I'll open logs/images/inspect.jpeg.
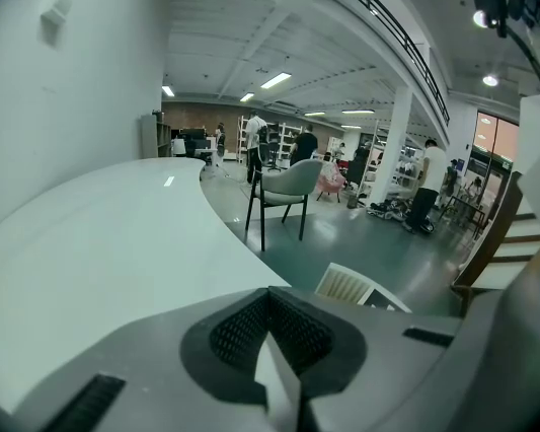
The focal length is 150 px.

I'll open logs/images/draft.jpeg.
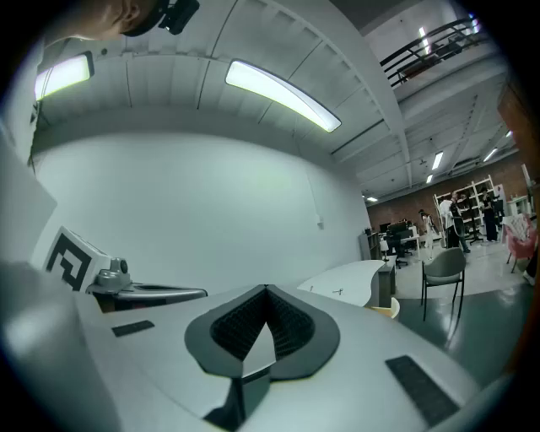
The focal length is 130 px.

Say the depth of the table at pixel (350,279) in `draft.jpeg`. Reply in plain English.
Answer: As far as I can tell, the table at pixel (350,279) in `draft.jpeg` is 910 mm from the camera.
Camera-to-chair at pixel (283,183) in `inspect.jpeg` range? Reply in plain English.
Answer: The distance between the lens and the chair at pixel (283,183) in `inspect.jpeg` is 1032 mm.
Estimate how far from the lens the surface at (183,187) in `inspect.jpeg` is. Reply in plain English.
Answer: The camera depth at the surface at (183,187) in `inspect.jpeg` is 327 mm.
